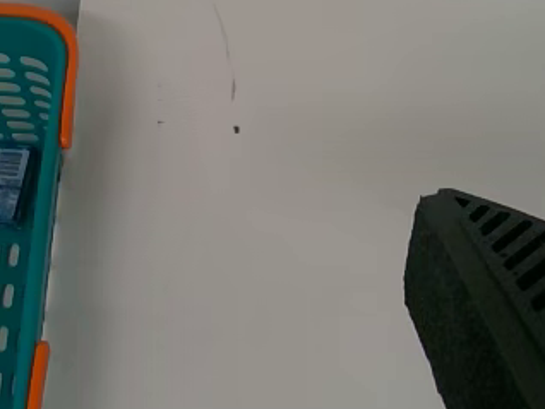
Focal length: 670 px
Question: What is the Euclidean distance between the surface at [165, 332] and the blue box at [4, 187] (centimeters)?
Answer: roughly 24.8 cm

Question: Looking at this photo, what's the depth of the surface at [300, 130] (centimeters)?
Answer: Roughly 50.3 cm from the viewpoint.

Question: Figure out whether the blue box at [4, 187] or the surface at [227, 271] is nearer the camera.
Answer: Closer: the surface at [227, 271]

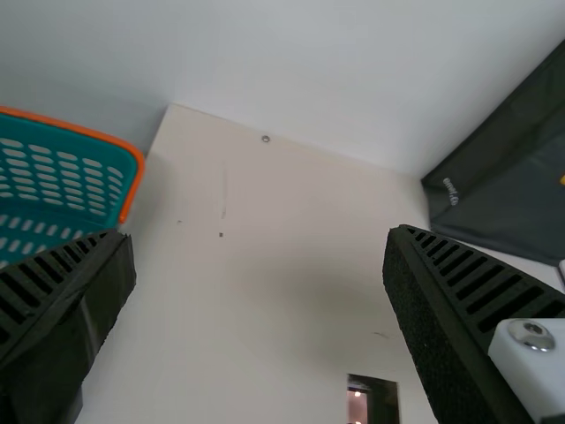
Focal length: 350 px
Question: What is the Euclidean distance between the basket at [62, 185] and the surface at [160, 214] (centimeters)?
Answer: roughly 18.0 cm

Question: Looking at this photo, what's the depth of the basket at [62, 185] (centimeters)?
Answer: Roughly 51.2 cm from the viewpoint.

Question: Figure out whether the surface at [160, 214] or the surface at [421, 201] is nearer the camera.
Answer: Closer: the surface at [160, 214]

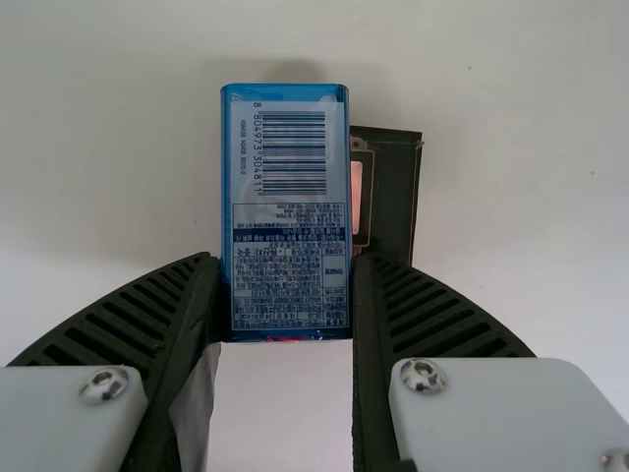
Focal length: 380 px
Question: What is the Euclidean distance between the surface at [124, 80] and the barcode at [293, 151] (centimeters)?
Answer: roughly 6.8 cm

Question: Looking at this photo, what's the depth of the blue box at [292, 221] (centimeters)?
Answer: Roughly 11.6 cm from the viewpoint.

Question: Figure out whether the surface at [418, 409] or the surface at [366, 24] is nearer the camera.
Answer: Closer: the surface at [418, 409]

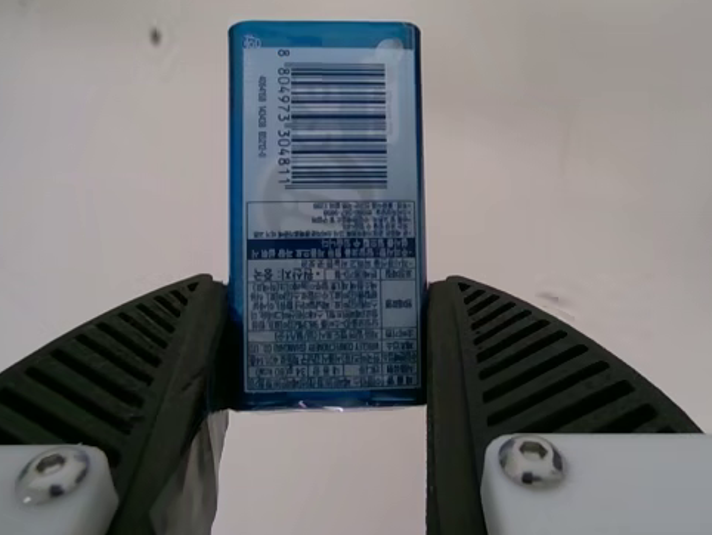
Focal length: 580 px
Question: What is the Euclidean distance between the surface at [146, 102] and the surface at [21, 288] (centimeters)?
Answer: roughly 10.6 cm

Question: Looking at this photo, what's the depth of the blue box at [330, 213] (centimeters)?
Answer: Roughly 11.7 cm from the viewpoint.

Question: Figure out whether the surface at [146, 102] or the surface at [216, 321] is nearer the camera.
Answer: Closer: the surface at [216, 321]

